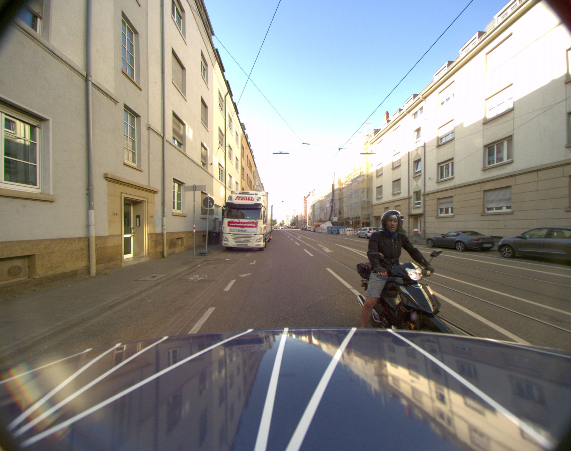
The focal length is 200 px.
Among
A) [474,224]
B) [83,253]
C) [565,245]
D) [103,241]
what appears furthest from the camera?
[474,224]

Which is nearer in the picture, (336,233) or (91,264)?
(91,264)

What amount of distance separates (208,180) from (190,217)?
4.35m

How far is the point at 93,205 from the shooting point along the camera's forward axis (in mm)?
5771

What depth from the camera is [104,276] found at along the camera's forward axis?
19.9 feet

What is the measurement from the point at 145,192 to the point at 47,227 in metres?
3.50

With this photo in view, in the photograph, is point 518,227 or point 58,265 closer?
point 58,265

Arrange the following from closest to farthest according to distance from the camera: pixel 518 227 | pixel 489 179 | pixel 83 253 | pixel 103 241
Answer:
1. pixel 83 253
2. pixel 103 241
3. pixel 518 227
4. pixel 489 179

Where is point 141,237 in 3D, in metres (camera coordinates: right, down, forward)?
(-5.67, 0.37, 7.83)

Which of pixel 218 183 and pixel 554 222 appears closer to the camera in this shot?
pixel 554 222

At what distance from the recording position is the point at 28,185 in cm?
460

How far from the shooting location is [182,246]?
11.1 metres

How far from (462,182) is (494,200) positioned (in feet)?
9.40

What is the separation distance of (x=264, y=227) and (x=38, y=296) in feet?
29.1

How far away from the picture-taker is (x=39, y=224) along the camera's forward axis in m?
4.43

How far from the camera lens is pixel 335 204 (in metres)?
51.6

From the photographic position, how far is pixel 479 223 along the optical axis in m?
14.6

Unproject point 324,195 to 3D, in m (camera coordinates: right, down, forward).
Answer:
(10.38, -8.74, 54.84)

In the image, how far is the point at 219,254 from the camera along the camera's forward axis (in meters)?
11.3

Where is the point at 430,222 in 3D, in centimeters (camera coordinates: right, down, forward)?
(1391, -55, 1941)

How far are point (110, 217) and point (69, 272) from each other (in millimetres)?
1914

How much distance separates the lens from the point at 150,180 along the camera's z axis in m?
8.29

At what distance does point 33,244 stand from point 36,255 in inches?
10.5
